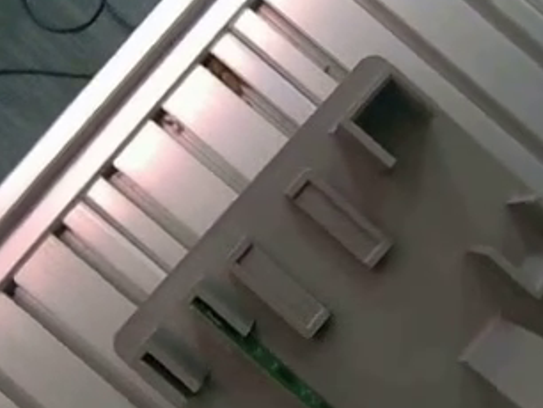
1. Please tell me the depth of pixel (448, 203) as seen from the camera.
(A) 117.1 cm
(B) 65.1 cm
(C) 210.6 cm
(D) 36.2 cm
(D) 36.2 cm
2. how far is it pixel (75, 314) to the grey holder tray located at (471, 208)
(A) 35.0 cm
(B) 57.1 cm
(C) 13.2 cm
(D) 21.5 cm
(D) 21.5 cm
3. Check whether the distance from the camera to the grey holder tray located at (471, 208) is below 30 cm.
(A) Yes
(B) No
(B) No
